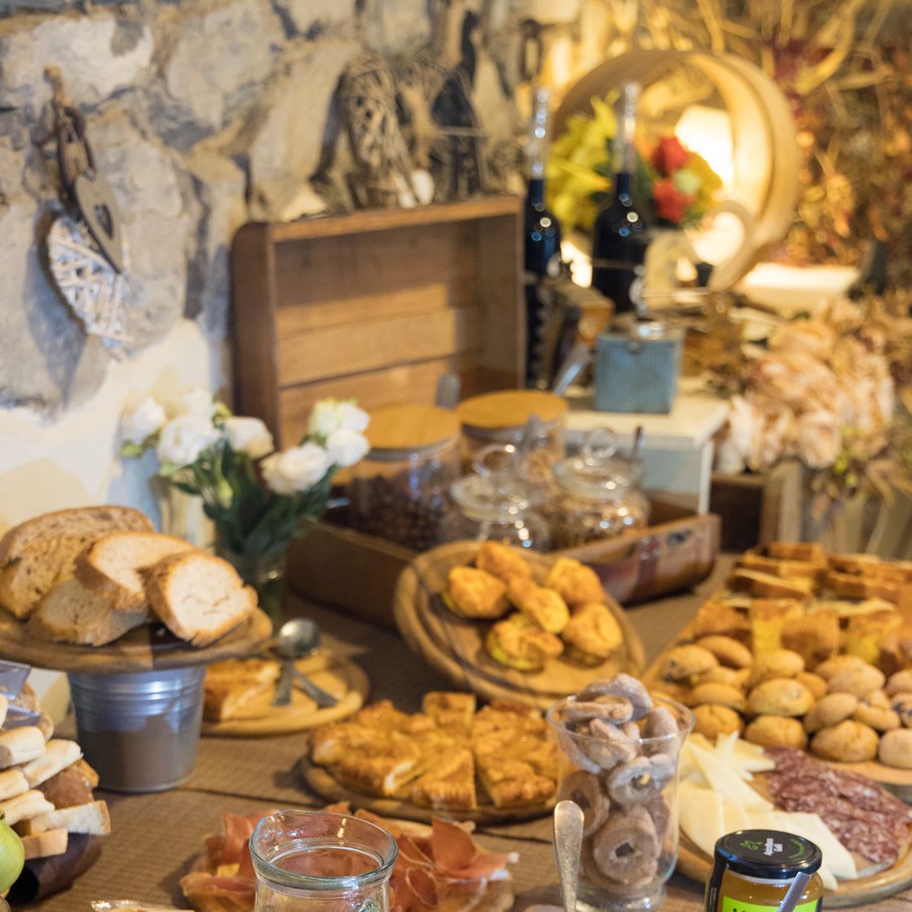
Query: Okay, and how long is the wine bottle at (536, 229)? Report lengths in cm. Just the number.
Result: 35
